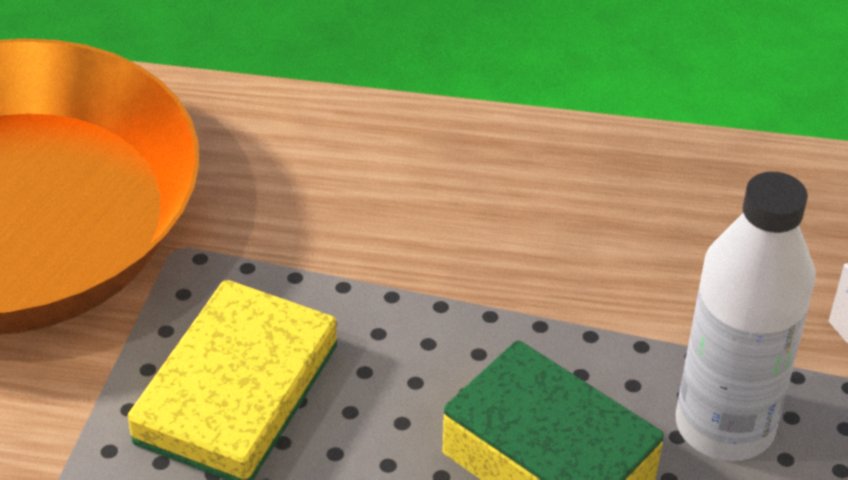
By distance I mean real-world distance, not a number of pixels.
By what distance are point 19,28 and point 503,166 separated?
1430mm

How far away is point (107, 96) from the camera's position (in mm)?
1141

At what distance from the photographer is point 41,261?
3.490ft

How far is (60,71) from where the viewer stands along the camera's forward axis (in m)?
1.15

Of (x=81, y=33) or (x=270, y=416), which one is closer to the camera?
(x=270, y=416)

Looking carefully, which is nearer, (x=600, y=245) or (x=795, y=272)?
(x=795, y=272)

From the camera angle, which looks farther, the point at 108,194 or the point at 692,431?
the point at 108,194

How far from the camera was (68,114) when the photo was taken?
115.3cm

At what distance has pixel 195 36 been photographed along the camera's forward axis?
240.0cm

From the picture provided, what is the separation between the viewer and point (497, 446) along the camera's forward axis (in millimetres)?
927

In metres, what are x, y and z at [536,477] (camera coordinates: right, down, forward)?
(0.059, 0.124, 0.920)

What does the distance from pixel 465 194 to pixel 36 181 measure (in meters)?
0.27

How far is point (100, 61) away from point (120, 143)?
0.179 ft

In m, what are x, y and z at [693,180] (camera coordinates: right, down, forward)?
(0.173, -0.038, 1.127)

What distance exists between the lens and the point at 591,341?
1.03m

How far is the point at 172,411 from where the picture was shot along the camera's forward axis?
0.96 m

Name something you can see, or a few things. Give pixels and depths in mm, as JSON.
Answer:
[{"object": "bottle", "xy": [748, 324], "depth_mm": 891}]

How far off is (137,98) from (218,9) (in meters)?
1.34
